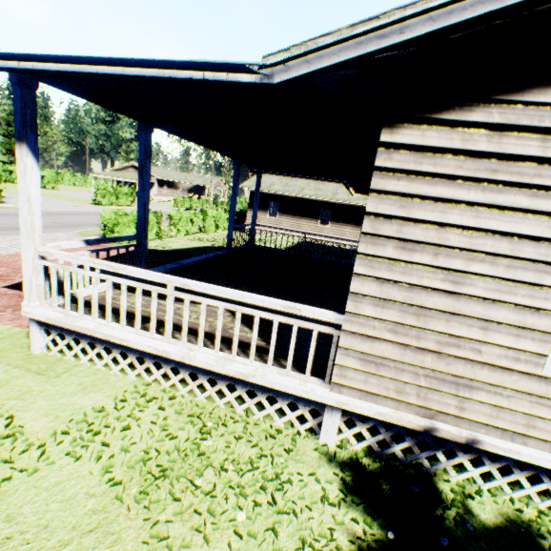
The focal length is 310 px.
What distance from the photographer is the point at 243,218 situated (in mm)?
34412

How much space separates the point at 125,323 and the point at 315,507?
11.6 ft

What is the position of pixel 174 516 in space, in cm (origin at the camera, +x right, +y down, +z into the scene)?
(-95, 229, 294)

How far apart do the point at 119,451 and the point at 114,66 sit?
13.9 feet

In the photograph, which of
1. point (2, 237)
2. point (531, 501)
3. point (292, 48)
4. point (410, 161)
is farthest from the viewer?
point (2, 237)

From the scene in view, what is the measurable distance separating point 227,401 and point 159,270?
469 cm

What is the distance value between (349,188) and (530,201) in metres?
13.3

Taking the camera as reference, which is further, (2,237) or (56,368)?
(2,237)

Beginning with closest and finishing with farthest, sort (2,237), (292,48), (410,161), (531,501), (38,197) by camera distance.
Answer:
(292,48), (410,161), (531,501), (38,197), (2,237)

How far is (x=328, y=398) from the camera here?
12.3 ft

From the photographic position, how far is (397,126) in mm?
3064

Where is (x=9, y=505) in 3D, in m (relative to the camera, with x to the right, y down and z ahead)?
(-2.42, 2.10, 2.86)

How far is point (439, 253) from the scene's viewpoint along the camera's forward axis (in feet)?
10.4

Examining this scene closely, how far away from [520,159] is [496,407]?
2.61 metres

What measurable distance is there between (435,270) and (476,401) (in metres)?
1.58

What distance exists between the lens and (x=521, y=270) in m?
3.00

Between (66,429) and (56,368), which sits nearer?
(66,429)

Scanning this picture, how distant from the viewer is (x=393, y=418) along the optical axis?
11.7 ft

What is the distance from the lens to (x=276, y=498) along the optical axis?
10.6ft

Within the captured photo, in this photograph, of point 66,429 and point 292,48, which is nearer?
point 292,48

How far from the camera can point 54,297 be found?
16.3 ft

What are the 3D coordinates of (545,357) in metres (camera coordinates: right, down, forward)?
(2.80, 0.85, 3.09)

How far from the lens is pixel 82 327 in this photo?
4666 mm
